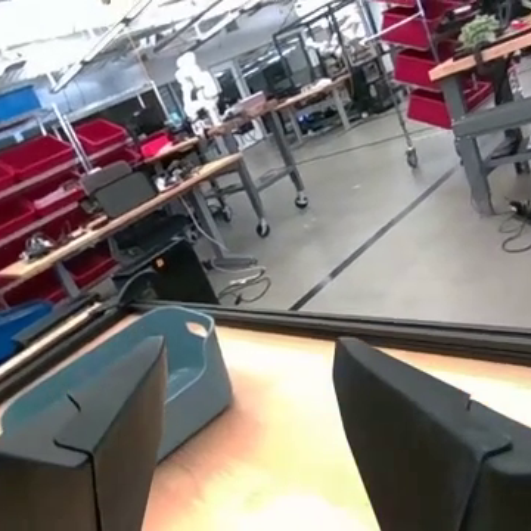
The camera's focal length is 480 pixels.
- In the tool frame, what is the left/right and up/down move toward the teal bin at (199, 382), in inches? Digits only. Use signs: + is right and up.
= [-0.6, -7.1]
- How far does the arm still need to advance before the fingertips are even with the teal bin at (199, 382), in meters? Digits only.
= 0.254
